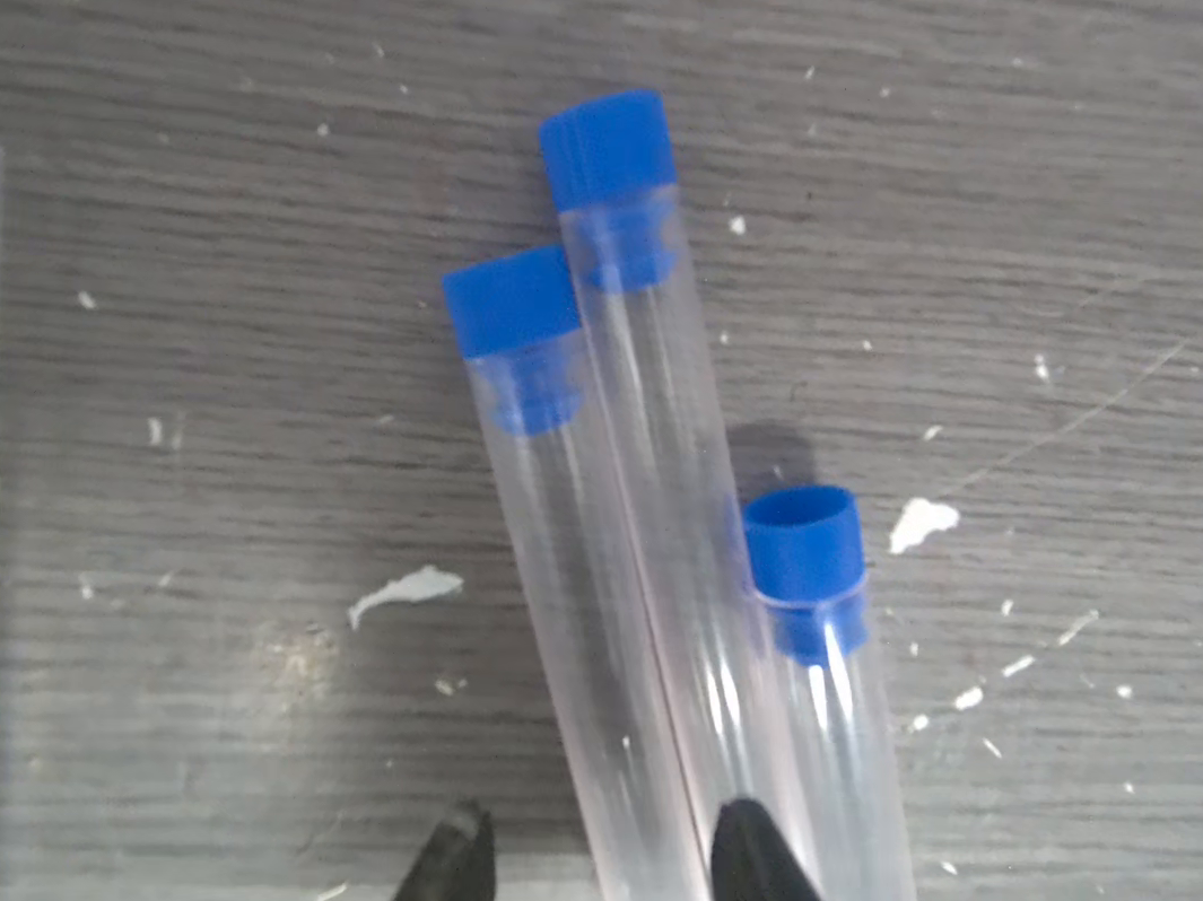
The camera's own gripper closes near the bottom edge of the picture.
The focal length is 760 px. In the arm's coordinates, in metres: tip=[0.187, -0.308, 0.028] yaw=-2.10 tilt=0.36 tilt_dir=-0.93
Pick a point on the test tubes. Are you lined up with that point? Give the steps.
Test tubes: pixel (601, 706)
Spot straight below the gripper: (563, 772)
Offset right in the picture ≈ 0.006 m
Offset up in the picture ≈ 0.010 m
Picture right, in the arm's axes = (cos(yaw), sin(yaw)) = (cos(-2.10), sin(-2.10)) = (-0.505, -0.863)
Picture up, in the arm's axes = (-sin(yaw), cos(yaw)) = (0.863, -0.505)
Move = offset right · picture right + offset up · picture up = 0.006 · (-0.505, -0.863) + 0.010 · (0.863, -0.505) = (0.006, -0.010) m
New position = tip + move = (0.187, -0.308) + (0.006, -0.010) = (0.193, -0.318) m
Distance to move = √(0.006² + (-0.010)²) = 0.012 m
Lined up (within 0.02 m)? 0.012 < 0.02, so yes
